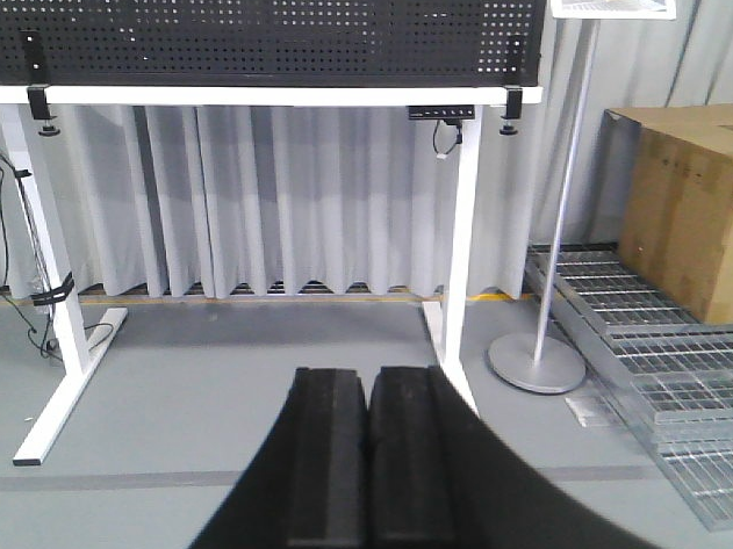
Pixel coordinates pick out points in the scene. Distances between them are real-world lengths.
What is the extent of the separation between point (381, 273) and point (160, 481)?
1003 mm

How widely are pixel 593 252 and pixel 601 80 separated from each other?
1.922 ft

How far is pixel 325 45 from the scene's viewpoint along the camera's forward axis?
105.7 centimetres

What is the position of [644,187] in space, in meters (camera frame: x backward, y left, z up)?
(-1.781, -0.854, 0.269)

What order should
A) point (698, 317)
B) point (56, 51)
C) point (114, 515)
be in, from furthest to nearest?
1. point (698, 317)
2. point (114, 515)
3. point (56, 51)

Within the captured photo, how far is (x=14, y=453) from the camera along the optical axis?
4.596ft

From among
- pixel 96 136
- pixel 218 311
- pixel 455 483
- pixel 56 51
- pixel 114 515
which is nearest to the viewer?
pixel 455 483

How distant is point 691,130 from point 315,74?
1201 mm

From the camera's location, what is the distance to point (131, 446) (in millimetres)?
1429

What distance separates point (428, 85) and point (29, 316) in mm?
1585

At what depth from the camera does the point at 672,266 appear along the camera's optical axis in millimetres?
1682

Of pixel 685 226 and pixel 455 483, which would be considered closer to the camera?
pixel 455 483

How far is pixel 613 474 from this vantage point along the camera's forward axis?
1370 mm

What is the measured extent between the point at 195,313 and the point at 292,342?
0.390 metres

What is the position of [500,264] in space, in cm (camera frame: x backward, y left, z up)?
(-209.6, -48.5, 3.8)

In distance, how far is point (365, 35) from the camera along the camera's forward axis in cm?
105.5

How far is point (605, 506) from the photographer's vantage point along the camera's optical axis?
128.1cm

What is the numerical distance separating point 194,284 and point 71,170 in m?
0.545

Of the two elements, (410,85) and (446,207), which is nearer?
(410,85)

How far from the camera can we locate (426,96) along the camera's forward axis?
109.3cm

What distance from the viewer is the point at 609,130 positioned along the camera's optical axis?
6.668 ft

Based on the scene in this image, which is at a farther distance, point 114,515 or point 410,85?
point 114,515

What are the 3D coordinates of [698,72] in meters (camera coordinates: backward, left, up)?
(-1.934, -1.115, 0.680)
